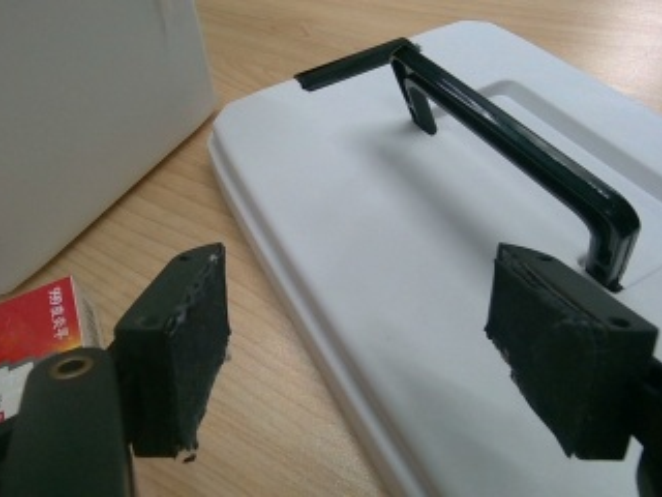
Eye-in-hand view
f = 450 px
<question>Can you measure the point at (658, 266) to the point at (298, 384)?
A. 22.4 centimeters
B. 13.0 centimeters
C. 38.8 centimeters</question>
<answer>B</answer>
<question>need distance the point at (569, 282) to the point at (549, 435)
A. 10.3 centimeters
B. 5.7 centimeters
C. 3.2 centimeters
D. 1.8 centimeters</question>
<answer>B</answer>
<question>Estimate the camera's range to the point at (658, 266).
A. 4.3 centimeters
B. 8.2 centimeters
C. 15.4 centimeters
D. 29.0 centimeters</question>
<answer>C</answer>
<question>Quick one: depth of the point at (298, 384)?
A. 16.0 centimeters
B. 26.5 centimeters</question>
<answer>A</answer>
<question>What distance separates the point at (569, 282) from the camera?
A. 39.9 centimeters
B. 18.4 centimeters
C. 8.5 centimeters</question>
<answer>C</answer>
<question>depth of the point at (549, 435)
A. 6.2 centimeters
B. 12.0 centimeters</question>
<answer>B</answer>
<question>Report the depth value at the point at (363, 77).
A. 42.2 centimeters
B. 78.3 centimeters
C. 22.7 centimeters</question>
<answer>C</answer>
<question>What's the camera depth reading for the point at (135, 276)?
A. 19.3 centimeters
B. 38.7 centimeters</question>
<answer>A</answer>
